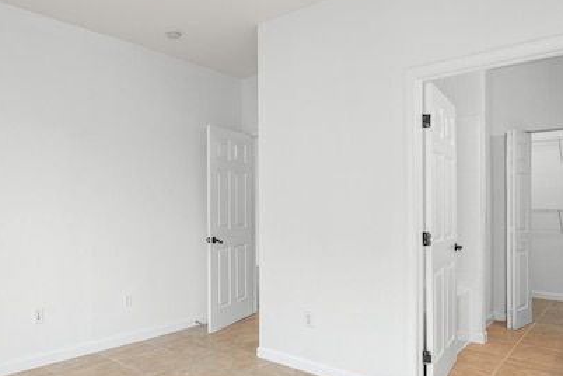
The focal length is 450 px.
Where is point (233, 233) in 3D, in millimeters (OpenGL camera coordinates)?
(-531, -493, -4752)

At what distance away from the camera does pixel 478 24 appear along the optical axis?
9.17 ft

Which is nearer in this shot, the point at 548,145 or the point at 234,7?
the point at 234,7

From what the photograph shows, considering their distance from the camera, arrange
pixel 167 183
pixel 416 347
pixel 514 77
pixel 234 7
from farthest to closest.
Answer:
pixel 514 77, pixel 167 183, pixel 234 7, pixel 416 347

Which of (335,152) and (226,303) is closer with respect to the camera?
(335,152)

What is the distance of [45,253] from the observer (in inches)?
134

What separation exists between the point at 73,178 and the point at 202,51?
1766 millimetres

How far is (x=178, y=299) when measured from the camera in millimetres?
4501

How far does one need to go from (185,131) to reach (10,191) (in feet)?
6.24

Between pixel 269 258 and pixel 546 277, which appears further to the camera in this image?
pixel 546 277

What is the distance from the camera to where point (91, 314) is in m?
3.68

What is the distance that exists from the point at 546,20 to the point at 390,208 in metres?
1.30

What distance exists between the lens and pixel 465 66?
283 cm

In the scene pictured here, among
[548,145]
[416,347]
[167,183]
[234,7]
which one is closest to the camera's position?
[416,347]

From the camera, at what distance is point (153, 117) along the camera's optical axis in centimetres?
434

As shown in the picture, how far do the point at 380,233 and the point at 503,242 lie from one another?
2605 mm

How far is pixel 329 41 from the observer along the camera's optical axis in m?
3.41

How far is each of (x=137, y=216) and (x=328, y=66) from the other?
2195 mm

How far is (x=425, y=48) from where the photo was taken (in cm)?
298

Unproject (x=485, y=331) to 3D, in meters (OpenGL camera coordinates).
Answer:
(1.88, -1.35, -4.33)

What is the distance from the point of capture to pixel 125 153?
13.3ft

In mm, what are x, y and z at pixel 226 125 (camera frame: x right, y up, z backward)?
(-652, 710, -5154)

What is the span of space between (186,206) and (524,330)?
364 cm
